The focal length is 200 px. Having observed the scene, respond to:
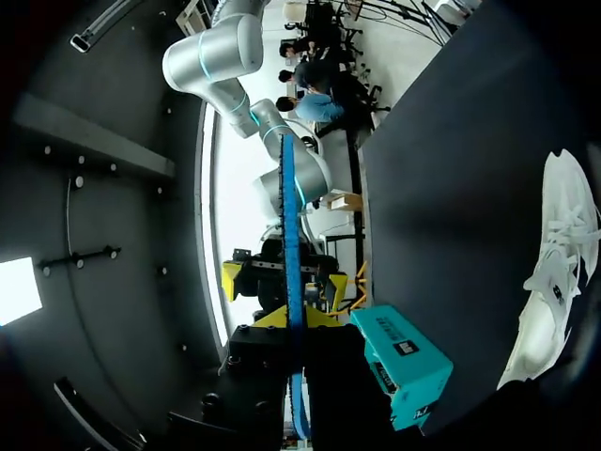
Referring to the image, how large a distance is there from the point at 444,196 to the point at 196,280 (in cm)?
338.8

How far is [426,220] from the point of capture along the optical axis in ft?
1.395

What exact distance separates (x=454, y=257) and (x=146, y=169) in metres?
2.977

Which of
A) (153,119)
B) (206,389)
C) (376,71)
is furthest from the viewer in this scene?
(206,389)

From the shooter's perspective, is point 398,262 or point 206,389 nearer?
point 398,262

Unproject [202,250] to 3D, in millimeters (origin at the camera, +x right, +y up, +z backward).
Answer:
(-1509, -316, -2848)

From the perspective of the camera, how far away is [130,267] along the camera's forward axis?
75.42 inches

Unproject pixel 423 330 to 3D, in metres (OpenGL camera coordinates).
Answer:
(0.343, -0.275, -0.417)

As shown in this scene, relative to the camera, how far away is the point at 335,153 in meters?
3.261

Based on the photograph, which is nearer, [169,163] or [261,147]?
[169,163]

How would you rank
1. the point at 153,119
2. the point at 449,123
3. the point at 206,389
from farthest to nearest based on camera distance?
the point at 206,389 > the point at 153,119 > the point at 449,123

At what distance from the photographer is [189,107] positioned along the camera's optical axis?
8.811ft

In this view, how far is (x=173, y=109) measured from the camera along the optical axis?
2.633 metres

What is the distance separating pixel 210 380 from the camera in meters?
2.663

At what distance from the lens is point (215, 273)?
3.093 m

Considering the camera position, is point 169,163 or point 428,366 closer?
point 428,366

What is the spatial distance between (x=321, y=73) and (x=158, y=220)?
323.2 centimetres

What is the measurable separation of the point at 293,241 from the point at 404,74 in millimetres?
2125

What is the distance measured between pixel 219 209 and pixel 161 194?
1089mm

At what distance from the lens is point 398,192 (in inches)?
22.27

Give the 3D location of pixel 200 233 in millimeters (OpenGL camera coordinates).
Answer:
(-1533, -50, -2840)

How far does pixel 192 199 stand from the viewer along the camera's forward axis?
9.302 feet

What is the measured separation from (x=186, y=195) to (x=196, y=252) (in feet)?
3.057
